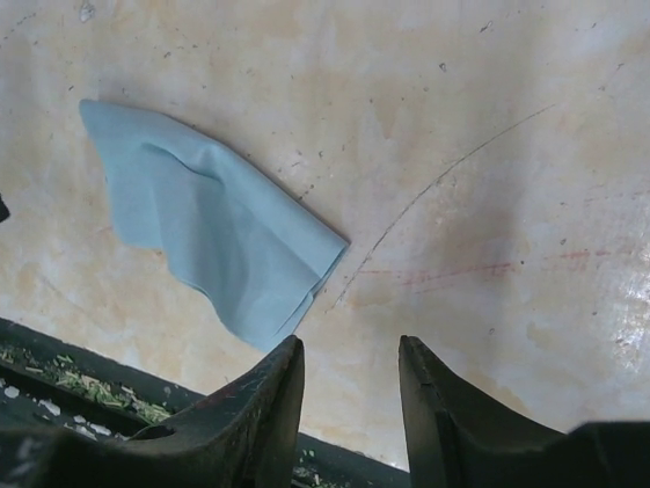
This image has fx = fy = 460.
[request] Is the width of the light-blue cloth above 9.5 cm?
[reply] No
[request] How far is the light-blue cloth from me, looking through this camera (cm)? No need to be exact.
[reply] 19 cm
